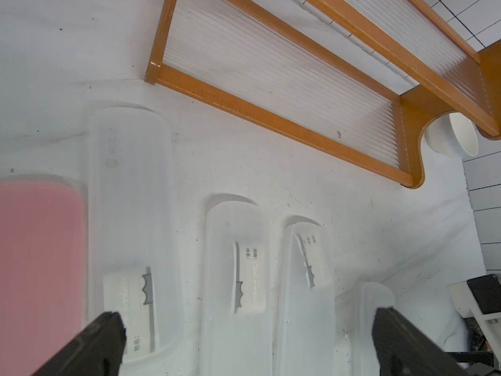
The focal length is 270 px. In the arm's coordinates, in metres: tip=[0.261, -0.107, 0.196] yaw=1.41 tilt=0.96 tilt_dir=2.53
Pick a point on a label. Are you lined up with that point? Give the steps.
Label: pixel (250, 281)
Spot straight below the gripper: (133, 293)
Gap right in the image: about 0.124 m
Gap up in the image: about 0.008 m
Image right, in the arm's axes = (cos(yaw), sin(yaw)) = (cos(1.41), sin(1.41)) = (0.160, 0.987)
Image up, in the arm's axes = (-sin(yaw), cos(yaw)) = (-0.987, 0.160)
Move = gap right * image right + gap up * image up = 0.124 * (0.160, 0.987) + 0.008 * (-0.987, 0.160) = (0.012, 0.124) m
New position = tip + move = (0.261, -0.107) + (0.012, 0.124) = (0.273, 0.017) m
Distance to move = sqrt(0.012^2 + 0.124^2) = 0.125 m
Lined up (within 0.02 m)? 0.125 >= 0.02, so no
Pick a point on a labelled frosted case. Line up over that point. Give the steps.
Labelled frosted case: pixel (134, 266)
Spot straight below the gripper: (133, 293)
Gap right in the image: about -0.002 m
Gap up in the image: about 0.021 m
Image right, in the arm's axes = (cos(yaw), sin(yaw)) = (cos(1.41), sin(1.41)) = (0.160, 0.987)
Image up, in the arm's axes = (-sin(yaw), cos(yaw)) = (-0.987, 0.160)
Move = gap right * image right + gap up * image up = -0.002 * (0.160, 0.987) + 0.021 * (-0.987, 0.160) = (-0.021, 0.001) m
New position = tip + move = (0.261, -0.107) + (-0.021, 0.001) = (0.240, -0.106) m
Distance to move = sqrt((-0.021)^2 + 0.001^2) = 0.021 m
Lined up to begin with (within 0.02 m)? 0.021 >= 0.02, so no
